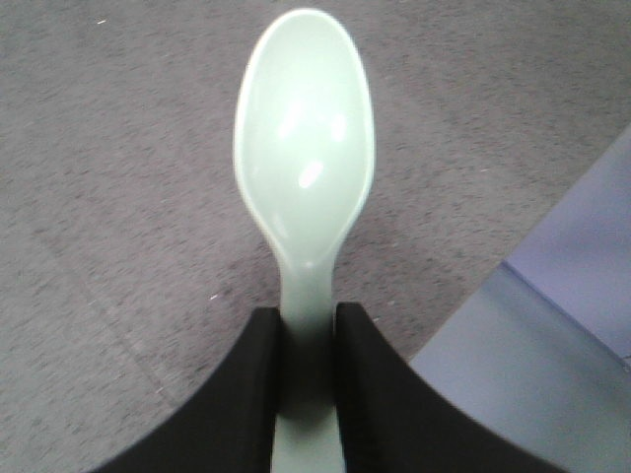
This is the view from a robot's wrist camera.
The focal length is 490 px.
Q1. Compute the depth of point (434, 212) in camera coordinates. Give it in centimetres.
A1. 44.8 centimetres

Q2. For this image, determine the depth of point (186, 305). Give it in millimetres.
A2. 405 millimetres

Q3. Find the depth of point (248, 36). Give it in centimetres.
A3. 52.8 centimetres

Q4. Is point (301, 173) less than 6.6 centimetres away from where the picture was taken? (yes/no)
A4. no

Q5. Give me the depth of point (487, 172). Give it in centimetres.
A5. 46.7 centimetres

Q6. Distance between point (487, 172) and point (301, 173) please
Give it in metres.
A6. 0.374 metres

